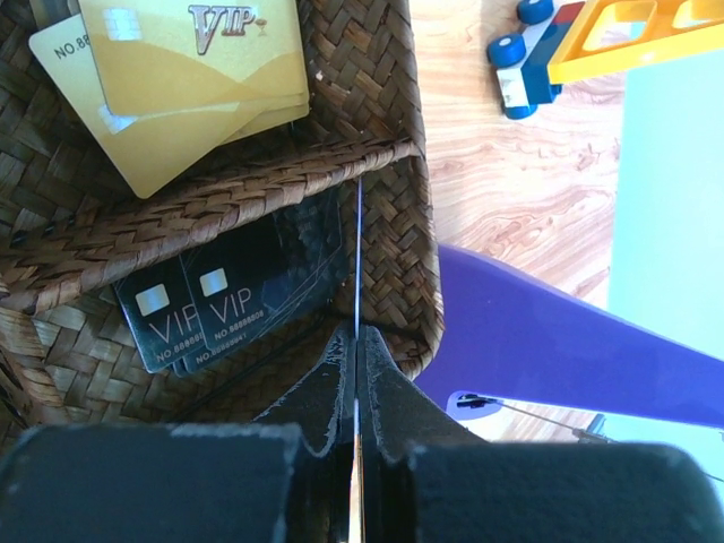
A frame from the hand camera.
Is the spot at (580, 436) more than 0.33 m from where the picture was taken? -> yes
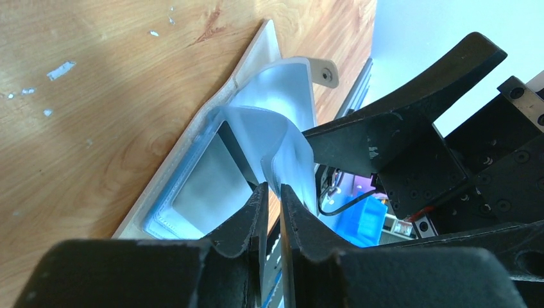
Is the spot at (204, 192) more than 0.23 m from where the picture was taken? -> no
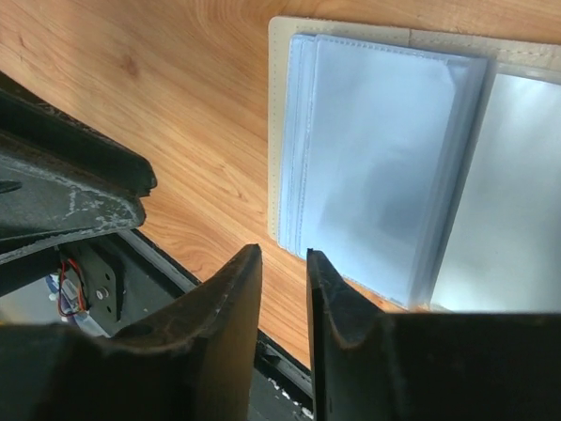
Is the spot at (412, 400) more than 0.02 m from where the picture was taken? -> yes
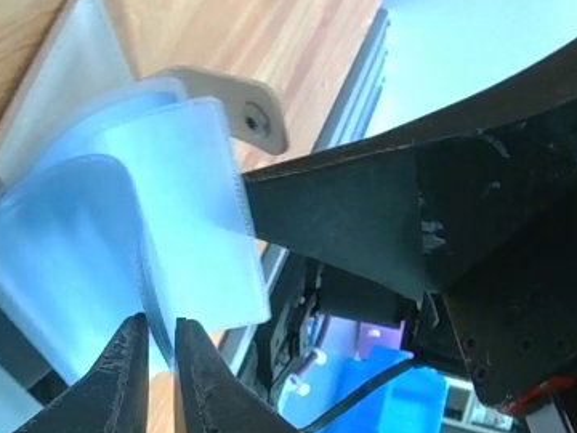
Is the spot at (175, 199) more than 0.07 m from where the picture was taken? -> yes
